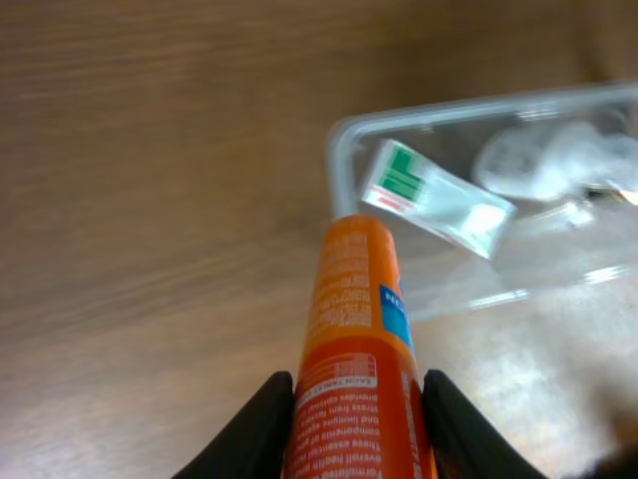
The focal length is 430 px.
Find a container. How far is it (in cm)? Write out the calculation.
Position in the image: (581, 240)
Edges: (538, 93), (566, 284)
Apparent span = √((566 − 538)² + (284 − 93)²) = 193 px
True span ≈ 18.4 cm
Depth = focal length × true span / apparent span = 430 × 18.4 / 193 = 41.0 cm
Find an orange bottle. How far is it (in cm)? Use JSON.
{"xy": [359, 430], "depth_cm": 7.1}
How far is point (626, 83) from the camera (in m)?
0.398
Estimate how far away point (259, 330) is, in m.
0.364
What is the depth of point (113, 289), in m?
0.332
